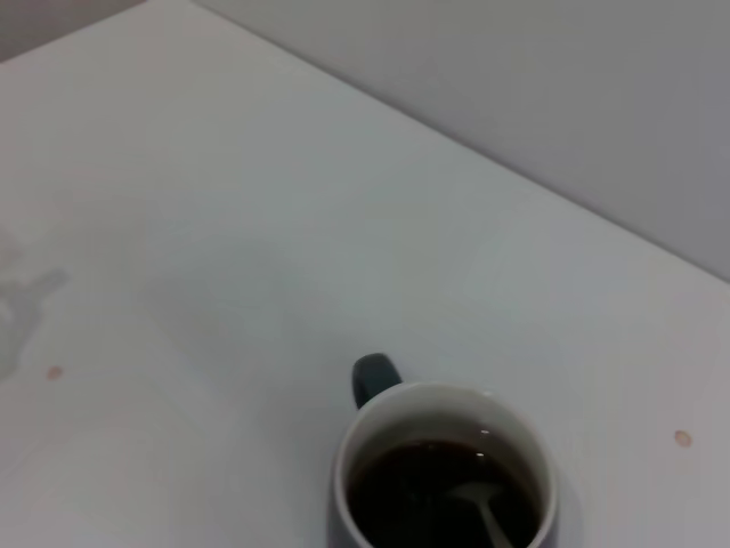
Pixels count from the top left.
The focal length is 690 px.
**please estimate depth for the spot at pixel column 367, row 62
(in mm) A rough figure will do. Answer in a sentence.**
The depth is 535 mm.

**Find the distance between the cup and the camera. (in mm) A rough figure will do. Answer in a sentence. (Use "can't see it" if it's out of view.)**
The camera is 292 mm from the cup.

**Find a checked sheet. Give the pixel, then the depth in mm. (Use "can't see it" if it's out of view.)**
can't see it

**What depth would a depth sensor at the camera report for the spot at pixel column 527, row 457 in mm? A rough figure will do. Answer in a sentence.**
I'd say 281 mm.

